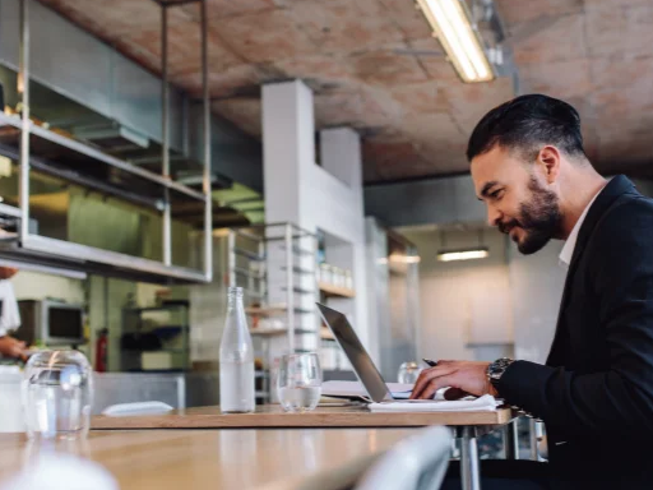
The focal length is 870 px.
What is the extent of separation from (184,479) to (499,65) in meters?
5.22

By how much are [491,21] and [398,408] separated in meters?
4.28

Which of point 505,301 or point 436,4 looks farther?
point 505,301

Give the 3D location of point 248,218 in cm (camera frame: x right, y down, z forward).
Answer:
(-77, -26, 862)

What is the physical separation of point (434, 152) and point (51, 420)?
8.13 meters

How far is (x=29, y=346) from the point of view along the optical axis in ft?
22.1

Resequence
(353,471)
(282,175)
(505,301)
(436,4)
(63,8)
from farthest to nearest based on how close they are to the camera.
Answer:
(505,301)
(282,175)
(63,8)
(436,4)
(353,471)

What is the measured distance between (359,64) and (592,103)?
2.41m

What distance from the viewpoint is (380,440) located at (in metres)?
1.12

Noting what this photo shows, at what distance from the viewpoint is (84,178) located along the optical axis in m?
4.77

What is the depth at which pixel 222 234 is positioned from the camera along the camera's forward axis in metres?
8.13

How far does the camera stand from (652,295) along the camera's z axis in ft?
4.85

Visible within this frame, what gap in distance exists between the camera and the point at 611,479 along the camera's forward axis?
1572mm

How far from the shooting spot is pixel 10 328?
19.7 feet

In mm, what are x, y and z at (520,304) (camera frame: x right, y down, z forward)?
(2146, 655, 9690)

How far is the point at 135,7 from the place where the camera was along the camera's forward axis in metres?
5.54

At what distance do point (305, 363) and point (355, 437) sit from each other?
2.09 feet

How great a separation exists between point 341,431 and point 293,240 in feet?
17.9

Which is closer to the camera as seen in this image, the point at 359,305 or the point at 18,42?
the point at 18,42

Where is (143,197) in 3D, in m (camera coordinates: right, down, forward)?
(-1.12, -0.29, 5.34)

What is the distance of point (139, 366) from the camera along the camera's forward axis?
832cm

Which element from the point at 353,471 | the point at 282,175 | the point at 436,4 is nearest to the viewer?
the point at 353,471

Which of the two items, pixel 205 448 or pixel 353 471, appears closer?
pixel 353 471
